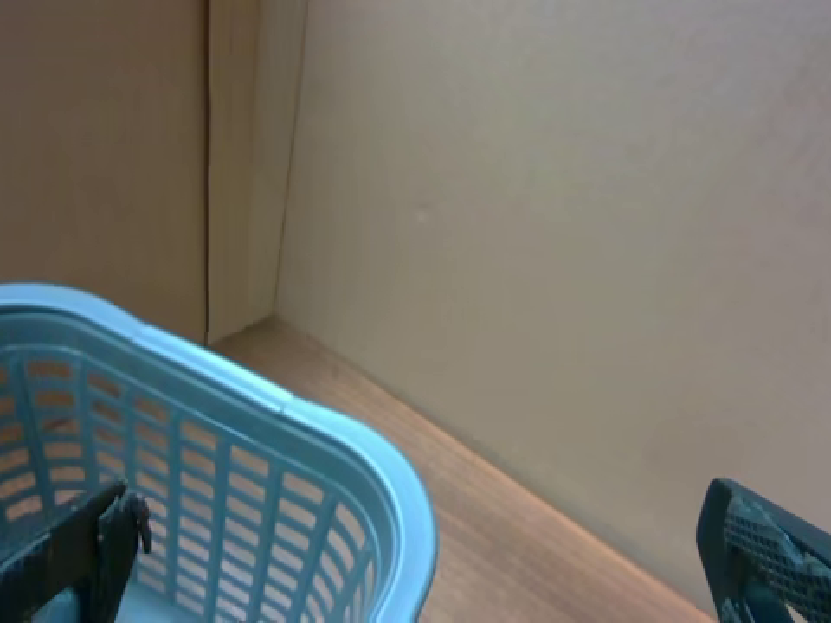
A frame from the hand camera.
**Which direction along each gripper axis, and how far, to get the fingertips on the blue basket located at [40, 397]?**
Left by 24.2 cm, down by 13.3 cm, forward by 22.5 cm.

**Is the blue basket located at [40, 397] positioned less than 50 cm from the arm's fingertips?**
Yes.

